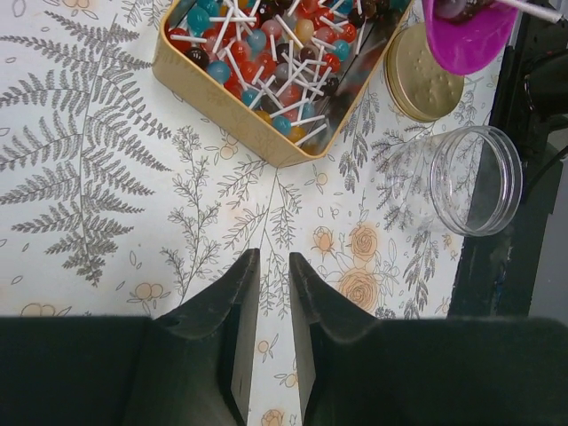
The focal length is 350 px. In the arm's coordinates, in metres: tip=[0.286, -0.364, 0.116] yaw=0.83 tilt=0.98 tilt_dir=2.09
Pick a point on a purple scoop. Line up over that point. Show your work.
Purple scoop: at (466, 46)
Going straight down, the gripper lands at: (216, 246)
Offset right in the image: about 0.066 m
Offset up in the image: about 0.088 m
Image right, in the arm's axes = (cos(yaw), sin(yaw)) = (cos(0.83), sin(0.83)) = (0.675, 0.738)
Image up, in the arm's axes = (-sin(yaw), cos(yaw)) = (-0.738, 0.675)
Move = offset right * image right + offset up * image up = 0.066 * (0.675, 0.738) + 0.088 * (-0.738, 0.675) = (-0.020, 0.108) m
Goal = tip + move = (0.286, -0.364) + (-0.020, 0.108) = (0.266, -0.256) m
Distance to move = sqrt((-0.020)^2 + 0.108^2) = 0.110 m
Lined up already (within 0.02 m)? 0.110 >= 0.02, so no
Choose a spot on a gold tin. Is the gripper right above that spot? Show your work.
Gold tin: at (424, 90)
Going straight down, the gripper lands at: (216, 246)
Offset right in the image: about 0.176 m
Offset up in the image: about 0.132 m
Image right, in the arm's axes = (cos(yaw), sin(yaw)) = (cos(0.83), sin(0.83)) = (0.675, 0.738)
Image up, in the arm's axes = (-sin(yaw), cos(yaw)) = (-0.738, 0.675)
Move = offset right * image right + offset up * image up = 0.176 * (0.675, 0.738) + 0.132 * (-0.738, 0.675) = (0.021, 0.219) m
Goal = tip + move = (0.286, -0.364) + (0.021, 0.219) = (0.307, -0.145) m
Distance to move = sqrt(0.021^2 + 0.219^2) = 0.220 m
Lined up (within 0.02 m)? 0.220 >= 0.02, so no
